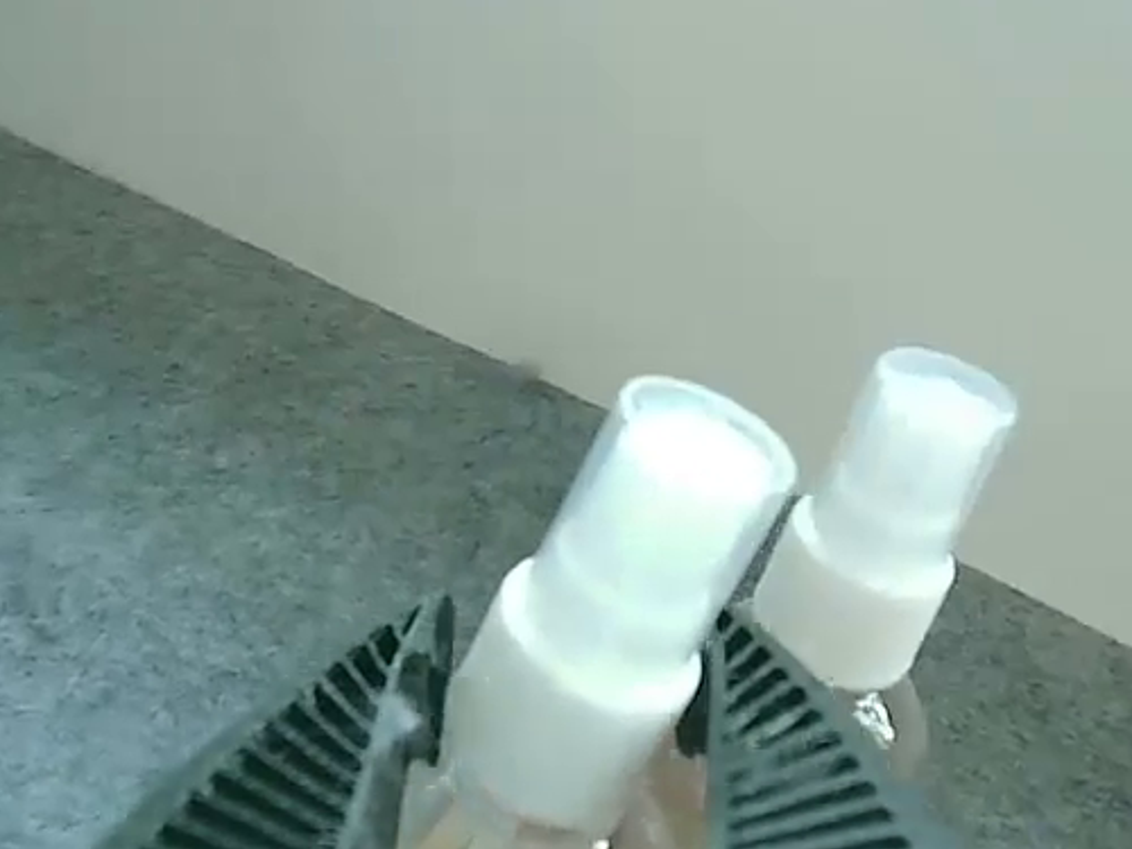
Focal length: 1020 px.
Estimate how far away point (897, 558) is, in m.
0.13
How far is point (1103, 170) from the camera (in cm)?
26.9
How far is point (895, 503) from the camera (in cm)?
12.3
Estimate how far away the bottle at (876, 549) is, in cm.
12.9
